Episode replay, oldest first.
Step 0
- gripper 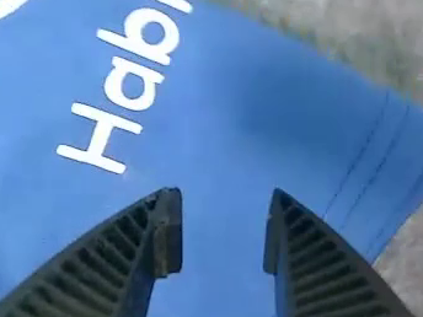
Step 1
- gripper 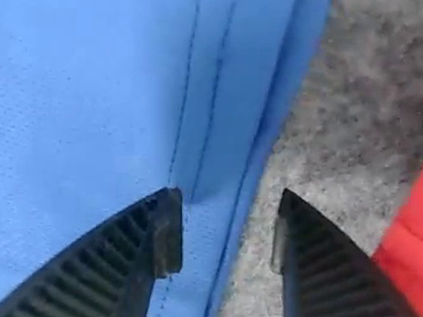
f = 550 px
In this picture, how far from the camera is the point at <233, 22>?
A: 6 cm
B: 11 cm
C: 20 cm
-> B
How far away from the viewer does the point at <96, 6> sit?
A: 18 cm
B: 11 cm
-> B
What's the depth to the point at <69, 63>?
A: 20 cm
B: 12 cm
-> B
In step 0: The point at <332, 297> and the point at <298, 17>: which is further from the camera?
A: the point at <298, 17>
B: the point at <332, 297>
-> A
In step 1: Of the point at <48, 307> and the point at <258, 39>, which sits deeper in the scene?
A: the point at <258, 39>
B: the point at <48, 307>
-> A
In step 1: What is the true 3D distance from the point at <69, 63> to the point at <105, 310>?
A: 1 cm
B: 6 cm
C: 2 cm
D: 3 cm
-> B
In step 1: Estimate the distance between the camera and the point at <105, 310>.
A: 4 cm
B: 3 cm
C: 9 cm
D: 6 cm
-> C
